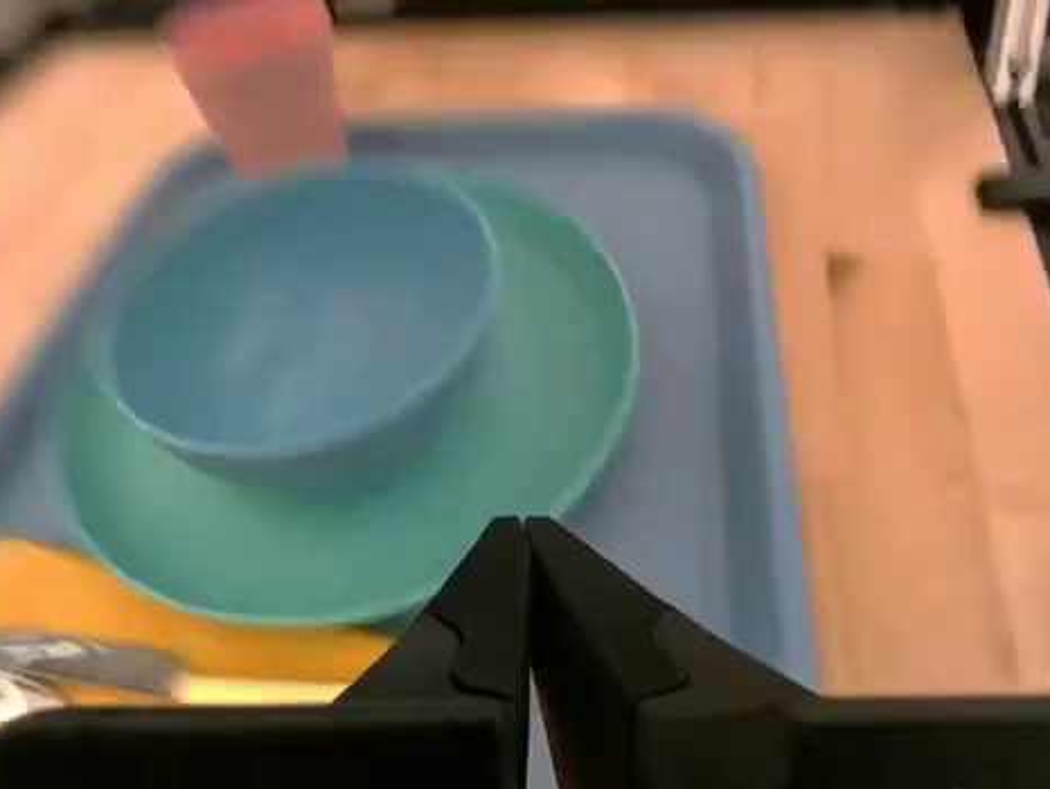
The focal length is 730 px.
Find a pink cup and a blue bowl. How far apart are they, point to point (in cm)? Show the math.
Pink cup: pixel (233, 86), depth ≈ 34.2 cm
Blue bowl: pixel (298, 325), depth ≈ 32.9 cm
Difference in the image plane ≈ 12.0 cm
Depth difference = 34.2 - 32.9 = 1.3 cm
Total distance = √(difference in the image plane² + depth difference²) = √(12.0² + 1.3²) = 12.1 cm
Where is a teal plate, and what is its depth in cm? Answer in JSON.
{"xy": [253, 555], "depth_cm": 28.6}
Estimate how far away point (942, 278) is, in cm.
35.0
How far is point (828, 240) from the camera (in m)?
0.376
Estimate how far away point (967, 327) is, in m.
0.329
